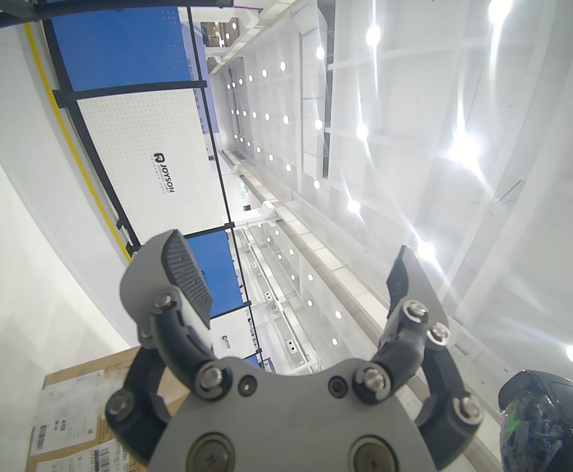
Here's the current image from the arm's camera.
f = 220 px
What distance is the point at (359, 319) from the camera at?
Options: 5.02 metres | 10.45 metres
5.02 metres
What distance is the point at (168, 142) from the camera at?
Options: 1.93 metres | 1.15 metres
1.93 metres
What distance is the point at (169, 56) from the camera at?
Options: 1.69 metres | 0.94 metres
1.69 metres
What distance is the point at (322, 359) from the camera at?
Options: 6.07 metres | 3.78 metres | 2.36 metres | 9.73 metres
6.07 metres
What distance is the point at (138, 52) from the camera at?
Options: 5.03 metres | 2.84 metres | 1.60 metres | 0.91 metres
1.60 metres
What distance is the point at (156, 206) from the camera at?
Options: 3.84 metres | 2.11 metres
2.11 metres
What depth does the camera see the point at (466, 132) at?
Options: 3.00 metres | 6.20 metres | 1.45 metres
3.00 metres
